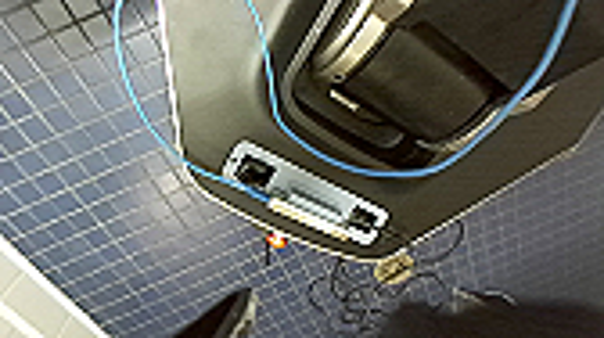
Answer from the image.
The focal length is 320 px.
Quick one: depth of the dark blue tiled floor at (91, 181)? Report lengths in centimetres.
66.2 cm
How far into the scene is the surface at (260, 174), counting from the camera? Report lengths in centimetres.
36.8 cm
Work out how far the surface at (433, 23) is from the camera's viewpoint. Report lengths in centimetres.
24.0 cm
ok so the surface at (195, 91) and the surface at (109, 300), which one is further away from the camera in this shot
The surface at (109, 300)
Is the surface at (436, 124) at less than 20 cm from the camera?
No
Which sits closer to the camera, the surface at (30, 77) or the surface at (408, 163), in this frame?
The surface at (408, 163)
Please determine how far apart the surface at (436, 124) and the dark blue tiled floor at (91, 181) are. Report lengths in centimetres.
66.3 cm
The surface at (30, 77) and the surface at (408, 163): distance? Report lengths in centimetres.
65.4 cm
